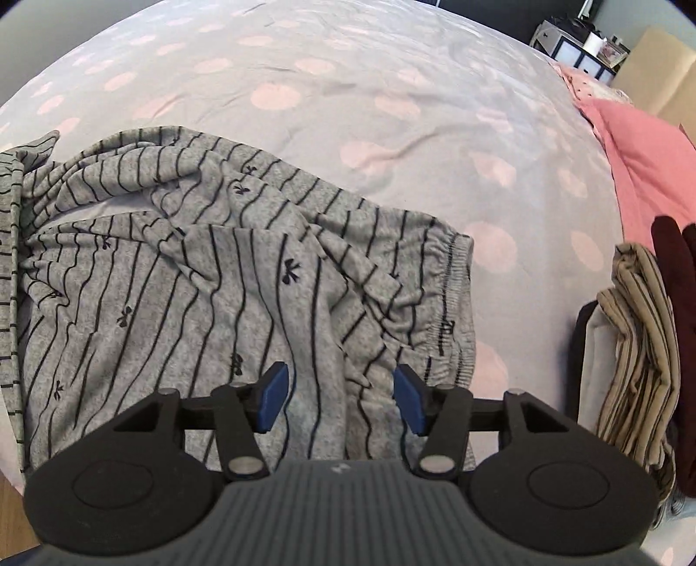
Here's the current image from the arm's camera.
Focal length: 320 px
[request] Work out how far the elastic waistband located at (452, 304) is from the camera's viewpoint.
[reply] 26cm, roughly.
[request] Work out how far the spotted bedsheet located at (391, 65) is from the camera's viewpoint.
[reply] 49cm, roughly.
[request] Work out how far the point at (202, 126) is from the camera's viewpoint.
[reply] 34cm, roughly.
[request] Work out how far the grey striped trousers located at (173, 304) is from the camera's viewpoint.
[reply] 24cm, roughly.
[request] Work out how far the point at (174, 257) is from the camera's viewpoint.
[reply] 24cm, roughly.
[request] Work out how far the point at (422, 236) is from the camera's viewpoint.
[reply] 28cm, roughly.
